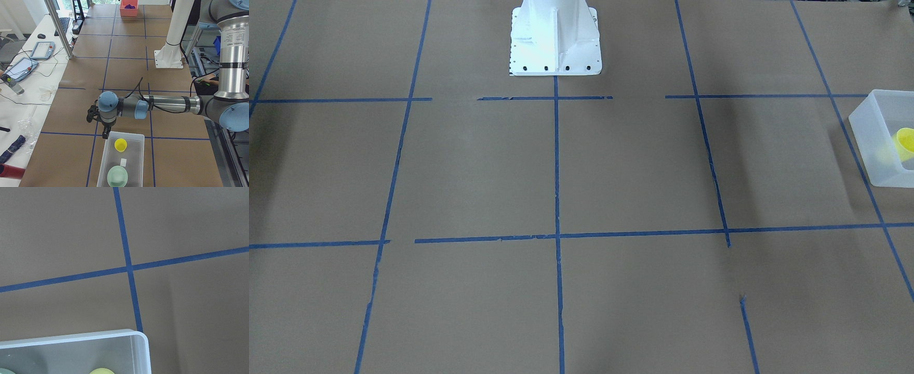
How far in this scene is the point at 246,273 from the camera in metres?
0.39

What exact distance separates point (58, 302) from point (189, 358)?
0.824 ft

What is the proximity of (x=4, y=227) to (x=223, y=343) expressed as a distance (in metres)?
0.44

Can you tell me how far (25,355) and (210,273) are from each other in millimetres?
357

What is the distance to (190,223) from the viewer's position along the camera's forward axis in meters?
0.40

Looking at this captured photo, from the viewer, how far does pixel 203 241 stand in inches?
15.52

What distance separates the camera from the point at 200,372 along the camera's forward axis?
1.220 ft

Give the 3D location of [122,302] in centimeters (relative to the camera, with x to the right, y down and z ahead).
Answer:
(-0.3, 4.0, 37.8)

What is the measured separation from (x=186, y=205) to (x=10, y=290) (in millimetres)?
353

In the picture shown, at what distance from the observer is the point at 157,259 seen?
0.39 m

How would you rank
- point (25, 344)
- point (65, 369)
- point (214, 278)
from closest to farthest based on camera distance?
point (25, 344), point (65, 369), point (214, 278)

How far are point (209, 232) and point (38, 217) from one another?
1.030 feet

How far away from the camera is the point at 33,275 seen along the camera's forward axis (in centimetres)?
37.6

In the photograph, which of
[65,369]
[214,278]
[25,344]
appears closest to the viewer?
[25,344]

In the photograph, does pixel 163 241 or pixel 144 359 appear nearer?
pixel 144 359

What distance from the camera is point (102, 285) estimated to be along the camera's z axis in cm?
38.0

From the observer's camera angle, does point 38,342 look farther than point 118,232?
No

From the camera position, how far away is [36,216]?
0.39 m

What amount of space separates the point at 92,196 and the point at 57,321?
0.23 meters

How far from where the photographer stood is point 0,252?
37.8 cm

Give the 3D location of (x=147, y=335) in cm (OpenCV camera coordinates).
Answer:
(4.0, 9.6, 37.5)

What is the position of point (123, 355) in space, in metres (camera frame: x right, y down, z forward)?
(-0.002, 0.128, 0.367)
